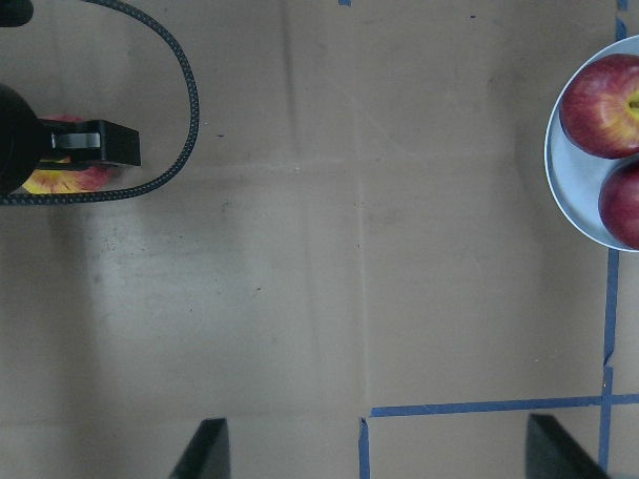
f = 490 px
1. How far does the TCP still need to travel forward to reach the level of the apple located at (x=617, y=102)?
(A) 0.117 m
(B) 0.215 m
B
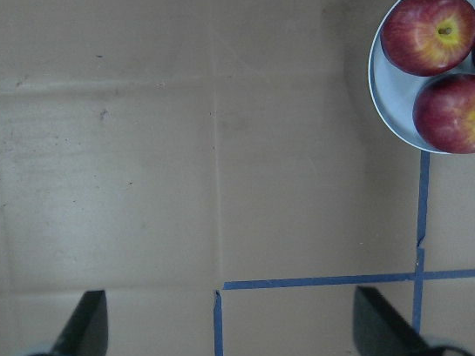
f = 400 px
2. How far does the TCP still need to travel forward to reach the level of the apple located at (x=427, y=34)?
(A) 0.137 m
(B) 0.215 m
B
